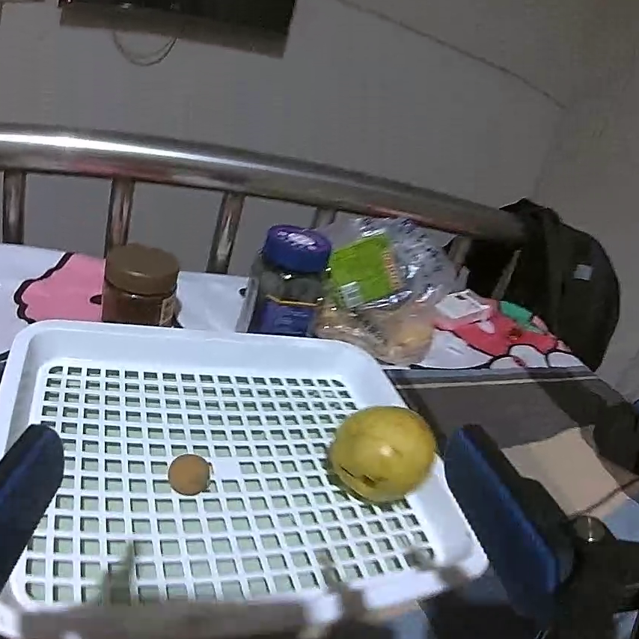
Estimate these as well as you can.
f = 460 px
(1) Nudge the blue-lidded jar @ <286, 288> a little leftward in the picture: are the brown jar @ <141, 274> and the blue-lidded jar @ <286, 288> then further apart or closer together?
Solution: closer together
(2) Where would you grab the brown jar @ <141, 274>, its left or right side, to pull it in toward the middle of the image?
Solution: right
